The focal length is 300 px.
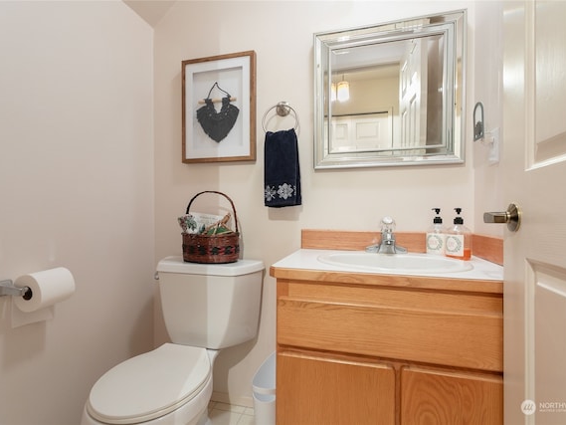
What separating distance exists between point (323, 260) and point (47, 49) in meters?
1.25

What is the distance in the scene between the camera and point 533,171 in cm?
59

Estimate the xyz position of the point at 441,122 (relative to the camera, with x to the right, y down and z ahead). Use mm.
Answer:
(647, -367, 1231)

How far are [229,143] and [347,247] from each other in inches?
29.9

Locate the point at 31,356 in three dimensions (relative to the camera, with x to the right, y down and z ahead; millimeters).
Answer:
(-863, 494, 996)

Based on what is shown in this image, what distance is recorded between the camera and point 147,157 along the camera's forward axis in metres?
1.56

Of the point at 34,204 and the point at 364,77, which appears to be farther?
the point at 364,77

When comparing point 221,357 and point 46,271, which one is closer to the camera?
point 46,271

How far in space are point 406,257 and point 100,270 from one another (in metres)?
1.28

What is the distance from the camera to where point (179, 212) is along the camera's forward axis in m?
1.56

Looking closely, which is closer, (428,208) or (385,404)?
(385,404)

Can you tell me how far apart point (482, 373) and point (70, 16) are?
1.80m

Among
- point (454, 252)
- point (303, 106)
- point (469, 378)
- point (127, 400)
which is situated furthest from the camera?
point (303, 106)

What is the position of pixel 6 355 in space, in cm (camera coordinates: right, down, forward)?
(-88, 46, 92)

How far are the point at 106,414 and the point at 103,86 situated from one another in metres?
1.25

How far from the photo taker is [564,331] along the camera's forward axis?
503 mm

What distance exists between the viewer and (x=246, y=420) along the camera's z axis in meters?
1.38

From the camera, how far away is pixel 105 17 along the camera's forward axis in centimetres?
130

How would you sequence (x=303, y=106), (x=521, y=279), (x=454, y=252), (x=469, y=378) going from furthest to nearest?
(x=303, y=106)
(x=454, y=252)
(x=469, y=378)
(x=521, y=279)

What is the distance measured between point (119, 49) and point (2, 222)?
93 cm

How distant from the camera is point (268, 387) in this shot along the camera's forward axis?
1153 mm

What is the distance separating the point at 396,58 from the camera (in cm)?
127

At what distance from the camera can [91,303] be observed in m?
1.23
